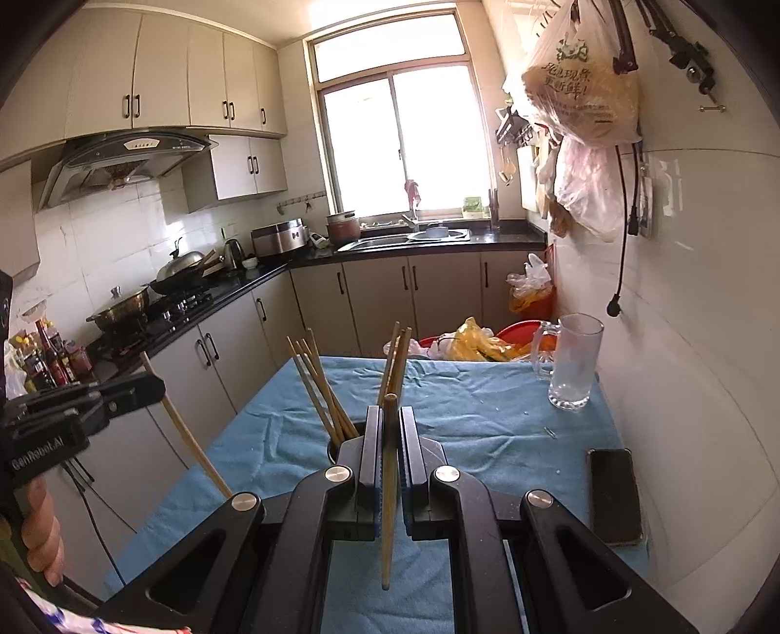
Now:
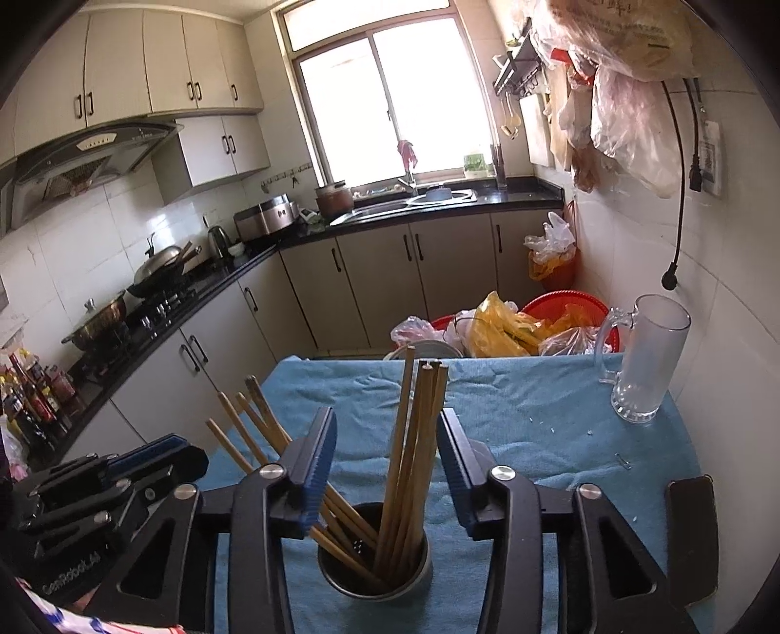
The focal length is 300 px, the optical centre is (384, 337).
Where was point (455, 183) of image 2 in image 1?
[453, 222]
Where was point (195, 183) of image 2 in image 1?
[221, 197]
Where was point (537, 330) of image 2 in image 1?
[507, 352]
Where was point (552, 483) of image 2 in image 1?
[490, 443]
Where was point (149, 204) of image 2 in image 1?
[176, 209]
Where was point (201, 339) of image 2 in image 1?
[215, 338]
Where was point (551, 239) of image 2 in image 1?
[529, 277]
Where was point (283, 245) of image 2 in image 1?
[294, 264]
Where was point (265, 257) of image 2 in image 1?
[277, 273]
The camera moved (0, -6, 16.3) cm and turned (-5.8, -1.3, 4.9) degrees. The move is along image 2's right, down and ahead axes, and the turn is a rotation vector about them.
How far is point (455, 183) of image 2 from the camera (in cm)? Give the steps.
In image 1: (453, 222)
Lens distortion: too large to triangulate
Depth by eye ≈ 156.7 cm
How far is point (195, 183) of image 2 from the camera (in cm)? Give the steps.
In image 1: (221, 197)
Lens distortion: too large to triangulate
Depth by eye ≈ 116.9 cm
